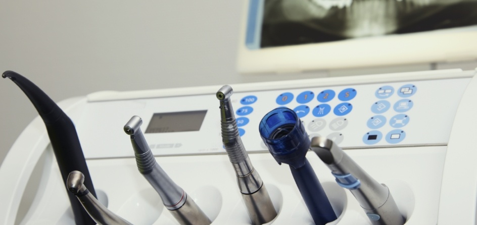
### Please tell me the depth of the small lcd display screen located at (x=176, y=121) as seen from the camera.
722 mm

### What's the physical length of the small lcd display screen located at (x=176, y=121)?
58 mm

